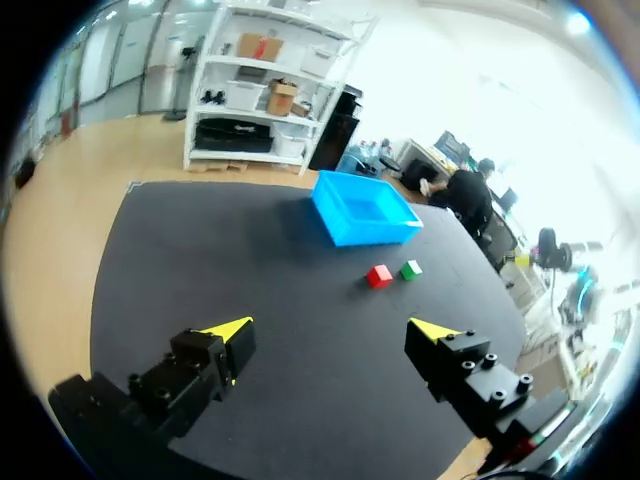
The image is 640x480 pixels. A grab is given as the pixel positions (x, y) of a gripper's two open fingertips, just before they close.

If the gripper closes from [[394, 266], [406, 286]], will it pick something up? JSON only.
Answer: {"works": false, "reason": "misses"}

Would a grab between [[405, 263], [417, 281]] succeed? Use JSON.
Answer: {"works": true}

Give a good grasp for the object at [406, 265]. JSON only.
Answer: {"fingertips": [[401, 261], [417, 284]]}

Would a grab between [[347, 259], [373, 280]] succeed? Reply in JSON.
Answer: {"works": false, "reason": "finger_hits_object"}

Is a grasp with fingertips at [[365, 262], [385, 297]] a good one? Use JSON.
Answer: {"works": true}

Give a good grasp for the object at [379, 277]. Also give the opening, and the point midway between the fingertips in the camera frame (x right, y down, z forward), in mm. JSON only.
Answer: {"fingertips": [[365, 267], [389, 290]], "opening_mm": 62, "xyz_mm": [88, 64, 379]}

